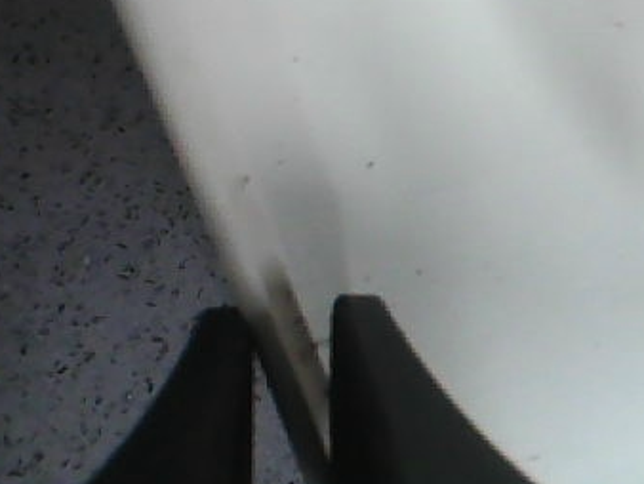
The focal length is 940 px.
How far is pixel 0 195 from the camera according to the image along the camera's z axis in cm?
23.6

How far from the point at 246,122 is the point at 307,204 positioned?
0.016m

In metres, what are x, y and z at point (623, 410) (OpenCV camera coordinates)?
(0.050, 0.028, 0.164)

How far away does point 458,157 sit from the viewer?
152 mm

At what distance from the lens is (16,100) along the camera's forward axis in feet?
0.776

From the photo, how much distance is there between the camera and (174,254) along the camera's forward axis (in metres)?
0.245

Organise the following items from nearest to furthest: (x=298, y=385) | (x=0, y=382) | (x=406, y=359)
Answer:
(x=406, y=359) < (x=298, y=385) < (x=0, y=382)

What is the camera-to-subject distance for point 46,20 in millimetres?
238

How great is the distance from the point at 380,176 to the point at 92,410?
0.124m

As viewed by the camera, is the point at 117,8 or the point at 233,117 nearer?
the point at 233,117

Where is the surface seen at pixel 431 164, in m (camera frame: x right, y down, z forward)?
(0.018, -0.012, 0.151)

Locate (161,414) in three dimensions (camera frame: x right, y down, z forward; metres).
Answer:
(-0.015, 0.016, 0.089)

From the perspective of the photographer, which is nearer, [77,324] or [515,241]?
[515,241]

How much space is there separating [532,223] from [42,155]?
13.6 centimetres

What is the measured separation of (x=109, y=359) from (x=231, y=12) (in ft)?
0.408

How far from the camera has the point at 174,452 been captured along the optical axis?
0.083 meters

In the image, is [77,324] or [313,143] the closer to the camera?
[313,143]

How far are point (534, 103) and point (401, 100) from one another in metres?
0.023

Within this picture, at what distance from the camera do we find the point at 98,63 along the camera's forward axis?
24.2cm

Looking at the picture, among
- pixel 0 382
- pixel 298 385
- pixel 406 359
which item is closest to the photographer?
pixel 406 359

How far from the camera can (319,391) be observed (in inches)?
5.62

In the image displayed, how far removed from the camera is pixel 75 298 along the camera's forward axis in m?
0.240

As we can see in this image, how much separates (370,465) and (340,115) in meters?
0.070
